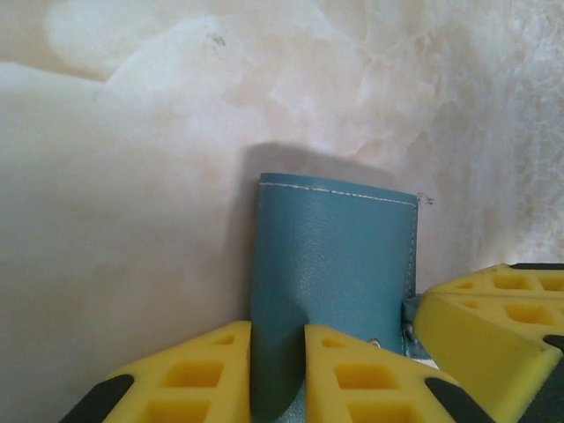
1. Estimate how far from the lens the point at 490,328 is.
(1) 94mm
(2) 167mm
(1)
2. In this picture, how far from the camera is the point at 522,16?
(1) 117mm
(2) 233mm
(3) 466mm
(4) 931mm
(2)
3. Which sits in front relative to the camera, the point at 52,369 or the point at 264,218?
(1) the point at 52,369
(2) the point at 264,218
(1)
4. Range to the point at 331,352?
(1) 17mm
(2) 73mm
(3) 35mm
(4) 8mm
(2)
